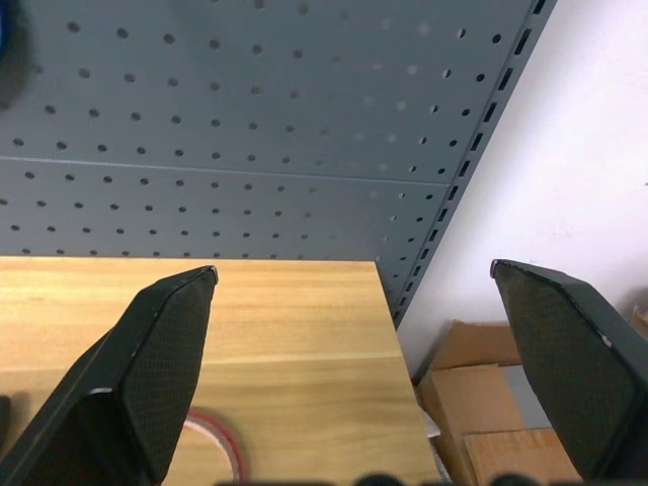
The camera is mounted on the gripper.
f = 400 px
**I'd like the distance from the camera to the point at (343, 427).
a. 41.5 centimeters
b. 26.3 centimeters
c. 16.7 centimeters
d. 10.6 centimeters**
b

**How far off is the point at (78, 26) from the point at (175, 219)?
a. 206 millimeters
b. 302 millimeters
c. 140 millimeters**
c

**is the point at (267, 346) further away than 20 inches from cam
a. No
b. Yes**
a

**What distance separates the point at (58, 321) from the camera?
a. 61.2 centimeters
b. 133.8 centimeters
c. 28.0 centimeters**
c

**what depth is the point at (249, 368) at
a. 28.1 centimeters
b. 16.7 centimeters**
a

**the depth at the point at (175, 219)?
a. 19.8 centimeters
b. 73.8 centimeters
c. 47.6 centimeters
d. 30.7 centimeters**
d

